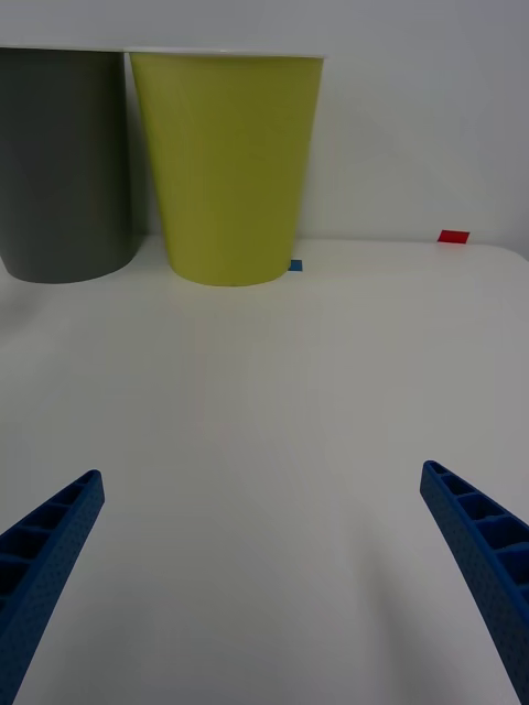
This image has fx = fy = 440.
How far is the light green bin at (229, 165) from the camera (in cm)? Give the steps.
True span ≈ 22.4 cm
Edges: (221, 285), (227, 56)
Apparent span = √((227 - 221)² + (285 - 56)²) = 229 px
Distance = focal length × true span / apparent span = 440 × 22.4 / 229 = 43.0 cm
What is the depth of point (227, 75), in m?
0.384
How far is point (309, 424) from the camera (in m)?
0.320
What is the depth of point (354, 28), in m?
0.504
